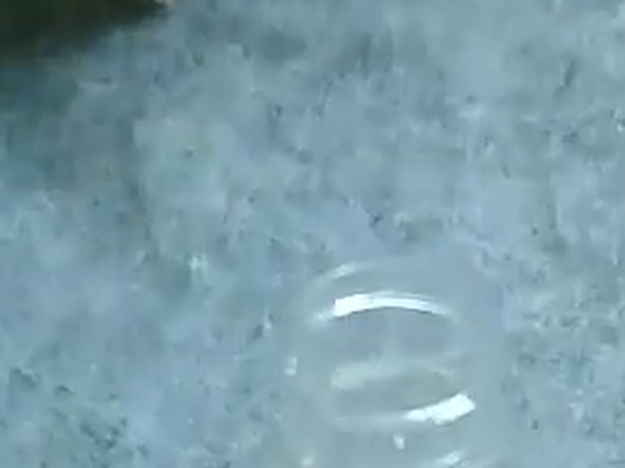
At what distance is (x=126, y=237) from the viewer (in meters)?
0.157

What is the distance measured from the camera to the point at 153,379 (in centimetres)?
15.8

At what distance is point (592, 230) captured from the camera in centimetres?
15.5

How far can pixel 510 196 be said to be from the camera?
15.5 centimetres

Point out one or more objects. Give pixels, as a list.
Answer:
- uncapped bottle (389, 384)

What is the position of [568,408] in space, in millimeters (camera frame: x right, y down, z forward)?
(38, 26, 157)

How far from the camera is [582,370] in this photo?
0.157 m

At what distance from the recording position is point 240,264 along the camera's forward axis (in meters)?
0.156

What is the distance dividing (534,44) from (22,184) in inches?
2.90

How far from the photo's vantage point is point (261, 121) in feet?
0.512

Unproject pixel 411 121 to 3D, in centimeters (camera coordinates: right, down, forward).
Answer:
(1.4, -1.6, 15.5)

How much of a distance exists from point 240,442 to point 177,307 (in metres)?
0.022

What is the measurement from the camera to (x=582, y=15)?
154 millimetres
